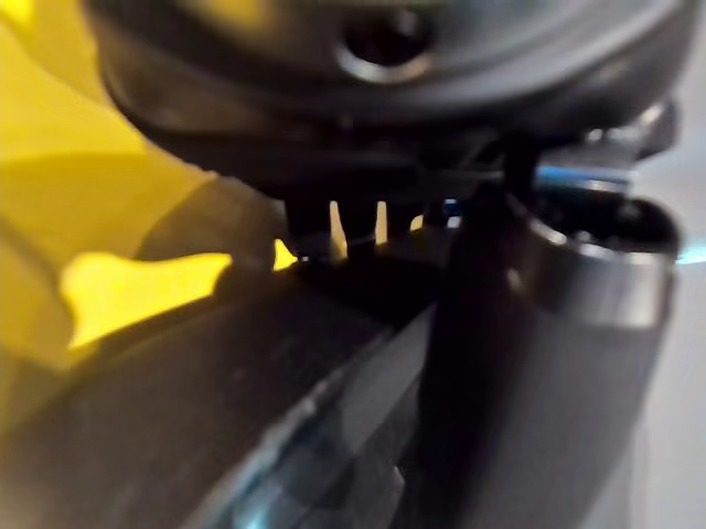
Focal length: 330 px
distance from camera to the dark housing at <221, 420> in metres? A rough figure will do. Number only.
0.06

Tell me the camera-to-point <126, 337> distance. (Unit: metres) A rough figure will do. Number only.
0.07

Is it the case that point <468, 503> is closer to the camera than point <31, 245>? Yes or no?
yes

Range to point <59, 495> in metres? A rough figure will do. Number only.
0.05

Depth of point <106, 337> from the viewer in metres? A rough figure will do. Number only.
0.07

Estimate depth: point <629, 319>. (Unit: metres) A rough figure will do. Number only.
0.05

